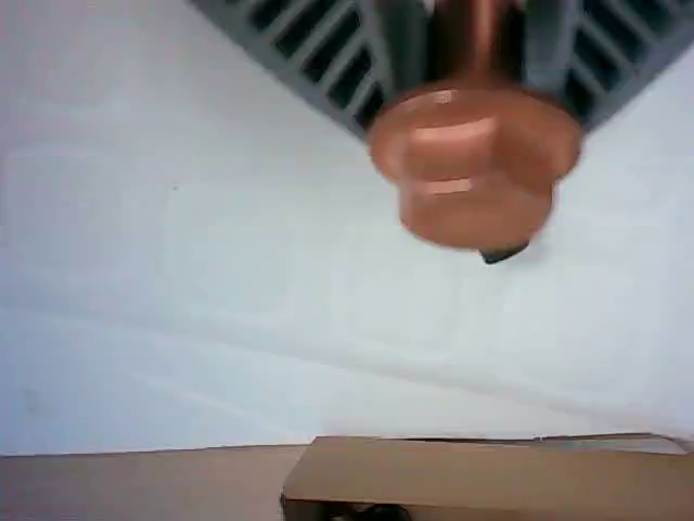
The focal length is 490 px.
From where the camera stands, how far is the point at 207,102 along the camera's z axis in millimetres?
384

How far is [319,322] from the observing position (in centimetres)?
35.8

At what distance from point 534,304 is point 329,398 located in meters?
0.174

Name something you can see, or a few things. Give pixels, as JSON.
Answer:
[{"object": "box wall", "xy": [488, 478]}, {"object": "held bolt", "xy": [472, 163]}]

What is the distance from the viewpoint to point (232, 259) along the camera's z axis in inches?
14.04

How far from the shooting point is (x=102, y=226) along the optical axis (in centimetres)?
34.4

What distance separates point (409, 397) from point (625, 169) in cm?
23.3

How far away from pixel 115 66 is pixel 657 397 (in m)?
0.482

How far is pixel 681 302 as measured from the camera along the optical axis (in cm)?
36.9

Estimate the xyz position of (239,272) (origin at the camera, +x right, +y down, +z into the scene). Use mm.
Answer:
(-69, 14, 355)

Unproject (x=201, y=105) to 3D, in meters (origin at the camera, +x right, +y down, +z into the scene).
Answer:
(-0.104, -0.115, 0.382)

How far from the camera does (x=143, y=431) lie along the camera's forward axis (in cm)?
31.5

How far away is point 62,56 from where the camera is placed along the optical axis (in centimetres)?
37.1

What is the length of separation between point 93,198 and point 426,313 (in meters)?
0.255

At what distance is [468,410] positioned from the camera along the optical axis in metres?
0.363
